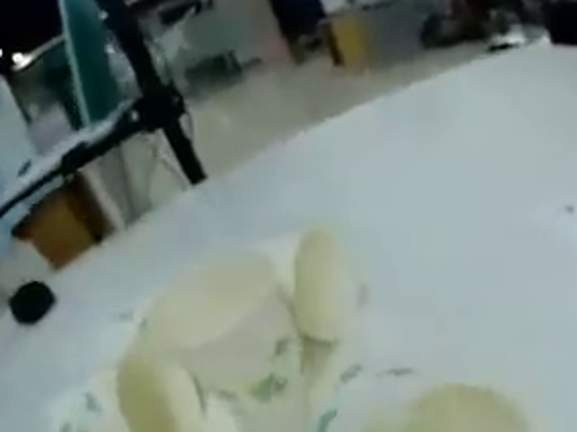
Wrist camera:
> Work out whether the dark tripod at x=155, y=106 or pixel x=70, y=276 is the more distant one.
The dark tripod at x=155, y=106.
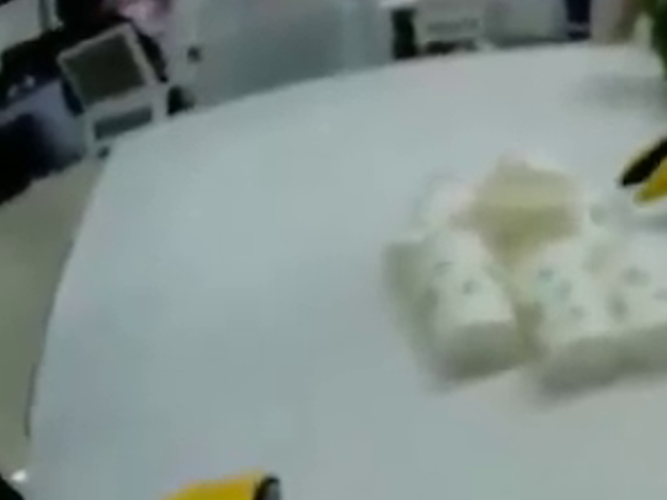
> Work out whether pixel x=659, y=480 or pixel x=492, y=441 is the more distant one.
Pixel x=492, y=441.
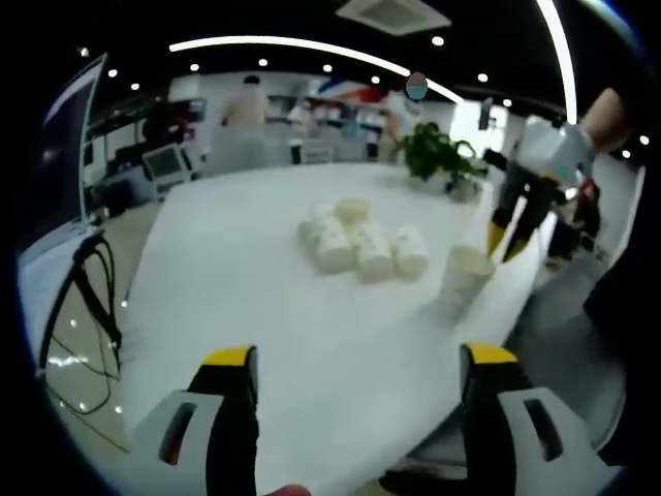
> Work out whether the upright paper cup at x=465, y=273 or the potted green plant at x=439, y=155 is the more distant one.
The potted green plant.
